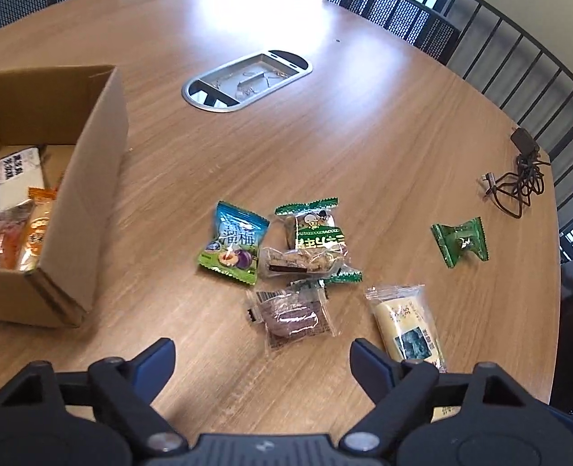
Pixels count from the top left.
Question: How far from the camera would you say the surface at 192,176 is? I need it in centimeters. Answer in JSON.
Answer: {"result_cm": 31.6}

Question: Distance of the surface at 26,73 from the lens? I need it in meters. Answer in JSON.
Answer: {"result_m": 0.211}

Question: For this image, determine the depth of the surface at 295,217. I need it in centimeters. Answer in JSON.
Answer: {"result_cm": 29.4}

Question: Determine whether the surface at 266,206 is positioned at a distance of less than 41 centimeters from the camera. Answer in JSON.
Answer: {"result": true}

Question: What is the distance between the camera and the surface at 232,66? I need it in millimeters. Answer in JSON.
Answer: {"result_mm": 452}

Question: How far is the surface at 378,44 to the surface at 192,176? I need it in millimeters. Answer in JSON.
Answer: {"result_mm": 622}

